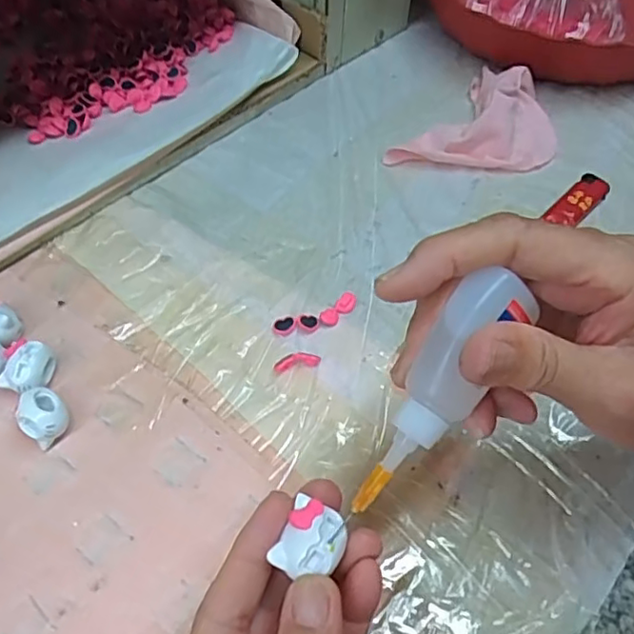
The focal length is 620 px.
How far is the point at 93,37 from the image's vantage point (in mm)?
436

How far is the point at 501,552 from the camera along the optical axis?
0.266 m

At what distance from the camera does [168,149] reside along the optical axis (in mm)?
400

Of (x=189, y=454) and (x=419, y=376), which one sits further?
(x=189, y=454)

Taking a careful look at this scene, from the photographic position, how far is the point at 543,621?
0.251 metres

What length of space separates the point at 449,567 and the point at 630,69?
0.383m

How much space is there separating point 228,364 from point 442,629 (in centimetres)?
15.5

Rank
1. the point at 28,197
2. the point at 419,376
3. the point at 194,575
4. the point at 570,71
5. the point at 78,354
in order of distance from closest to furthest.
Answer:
the point at 419,376 → the point at 194,575 → the point at 78,354 → the point at 28,197 → the point at 570,71

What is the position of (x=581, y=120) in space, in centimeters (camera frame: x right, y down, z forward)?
(19.2, -14.3, 44.7)

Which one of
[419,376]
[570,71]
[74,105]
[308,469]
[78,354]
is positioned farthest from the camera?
[570,71]

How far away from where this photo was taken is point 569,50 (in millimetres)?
431

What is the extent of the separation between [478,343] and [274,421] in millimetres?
139

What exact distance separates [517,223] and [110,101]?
1.049ft

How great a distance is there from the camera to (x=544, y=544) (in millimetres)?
269

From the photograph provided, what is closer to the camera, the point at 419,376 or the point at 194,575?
the point at 419,376

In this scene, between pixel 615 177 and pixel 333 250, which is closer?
pixel 333 250

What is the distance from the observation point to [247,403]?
0.302 metres

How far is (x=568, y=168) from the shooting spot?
0.410 metres

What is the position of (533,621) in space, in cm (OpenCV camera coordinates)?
(8.8, 12.4, 25.1)

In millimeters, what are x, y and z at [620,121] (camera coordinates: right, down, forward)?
(222, -143, 450)

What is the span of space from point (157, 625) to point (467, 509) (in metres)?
0.139

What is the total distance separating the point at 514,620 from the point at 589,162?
30.0cm

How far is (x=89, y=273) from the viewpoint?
1.134 feet
